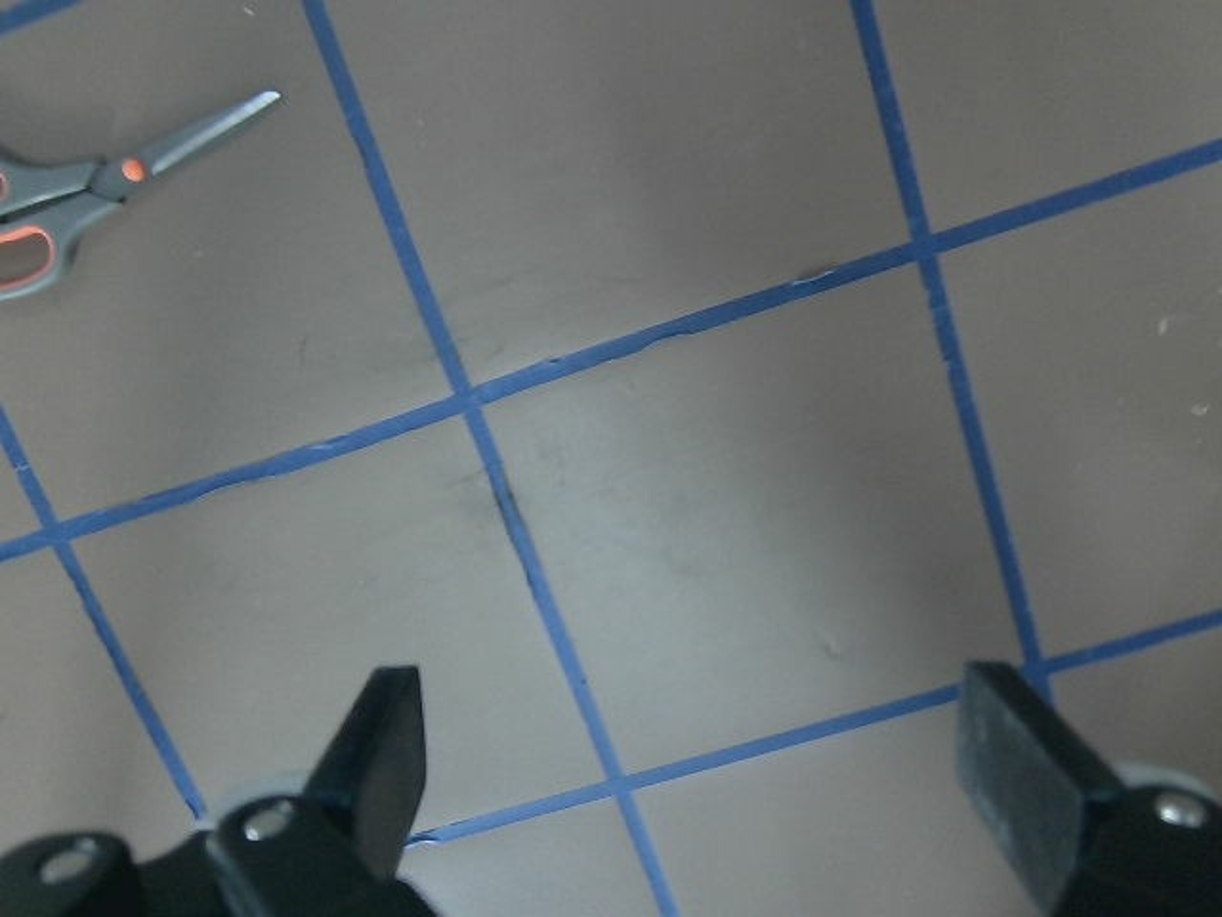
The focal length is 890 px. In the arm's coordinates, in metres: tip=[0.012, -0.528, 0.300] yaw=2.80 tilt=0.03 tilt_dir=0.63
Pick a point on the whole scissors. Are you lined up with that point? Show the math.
Whole scissors: pixel (48, 205)
Spot straight below the gripper: (673, 393)
Offset right in the image ≈ -0.304 m
Offset up in the image ≈ 0.098 m
Image right, in the arm's axes = (cos(yaw), sin(yaw)) = (cos(2.80), sin(2.80)) = (-0.942, 0.335)
Image up, in the arm's axes = (-sin(yaw), cos(yaw)) = (-0.335, -0.942)
Move = offset right · image right + offset up · image up = -0.304 · (-0.942, 0.335) + 0.098 · (-0.335, -0.942) = (0.254, -0.194) m
New position = tip + move = (0.012, -0.528) + (0.254, -0.194) = (0.266, -0.722) m
Length of the move = √(0.254² + (-0.194)²) = 0.320 m
Lined up (within 0.02 m)? 0.320 ≥ 0.02, so no
